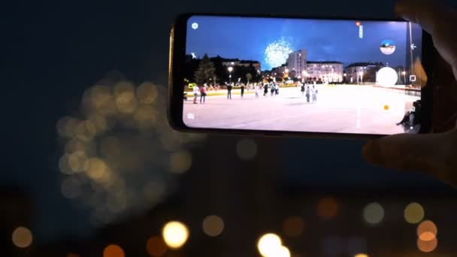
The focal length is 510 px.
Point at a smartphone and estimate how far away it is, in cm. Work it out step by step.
Pixel: (299, 77)
Edge pixels: (170, 72), (430, 81)
Size in the image = sqrt((430 - 170)**2 + (81 - 72)**2) = 260 px
Actual size ~ 15.6 cm
Distance from the camera = focal length * actual size / size in the image = 510 * 15.6 / 260 = 30.6 cm
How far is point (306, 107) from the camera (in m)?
0.308
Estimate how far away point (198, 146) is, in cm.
37.2
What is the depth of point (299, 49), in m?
0.309
